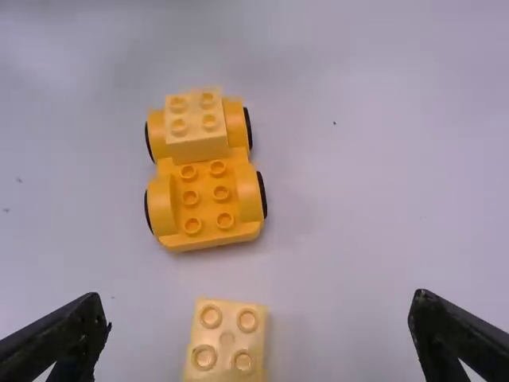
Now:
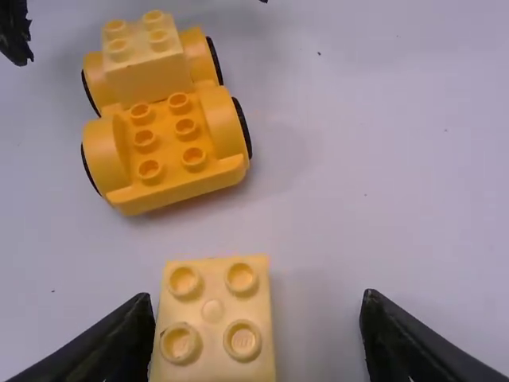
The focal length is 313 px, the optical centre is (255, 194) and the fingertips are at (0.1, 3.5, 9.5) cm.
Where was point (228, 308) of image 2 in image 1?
[236, 339]
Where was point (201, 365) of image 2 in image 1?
[215, 372]
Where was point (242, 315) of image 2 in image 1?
[245, 345]
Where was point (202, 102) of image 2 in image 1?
[235, 173]
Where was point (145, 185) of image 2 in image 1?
[188, 236]
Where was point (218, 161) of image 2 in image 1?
[241, 224]
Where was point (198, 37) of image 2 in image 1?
[238, 112]
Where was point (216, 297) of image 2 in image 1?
[229, 329]
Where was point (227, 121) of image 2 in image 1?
[252, 195]
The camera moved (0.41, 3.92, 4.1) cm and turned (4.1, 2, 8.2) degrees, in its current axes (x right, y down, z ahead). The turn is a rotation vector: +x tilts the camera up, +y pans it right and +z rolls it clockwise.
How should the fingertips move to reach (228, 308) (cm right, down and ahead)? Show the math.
Same point in image 1: (236, 339)
Lens distortion: small
Corrected for the turn = (236, 339) rotated by (-4.1, -2, -8.2) degrees = (247, 369)
Shift in y = 369 - 308 = 61 px
Pixels from centre = 369 - 194 = 175 px
Depth = (focal length × move down - pixels from centre × move ahead) / shift = (313 × 3.92 - 175 × 4.1) / 61 = (1226.96 - 717.5) / 61 = 509.46 / 61 = 8.4 cm
Right of the camera = (x - centre x) × depth / focal length = (228 - 255) × 8.4 / 313 = -0.7 cm
Down from the camera = (y - centre y) × depth / focal length = (308 - 194) × 8.4 / 313 = 3.1 cm
Offset = (right, down, depth) - fingertips = (-0.7, 3.1, 8.4) - (0.1, 3.5, 9.5) = (-0.8, -0.4, -1.1) cm
Between the fingers? yes
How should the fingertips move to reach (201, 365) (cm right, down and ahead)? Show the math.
Same point in image 1: (215, 372)
Lens distortion: small
Corrected for the turn = (215, 372) rotated by (-4.1, -2, -8.2) degrees = (231, 409)
Shift in y = 409 - 365 = 44 px
Pixels from centre = 409 - 194 = 215 px
Depth = (focal length × move down - pixels from centre × move ahead) / shift = (313 × 3.92 - 215 × 4.1) / 44 = (1226.96 - 881.5) / 44 = 345.46 / 44 = 7.9 cm
Right of the camera = (x - centre x) × depth / focal length = (201 - 255) × 7.9 / 313 = -1.4 cm
Down from the camera = (y - centre y) × depth / focal length = (365 - 194) × 7.9 / 313 = 4.3 cm
Offset = (right, down, depth) - fingertips = (-1.4, 4.3, 7.9) - (0.1, 3.5, 9.5) = (-1.5, 0.8, -1.6) cm
Between the fingers? yes
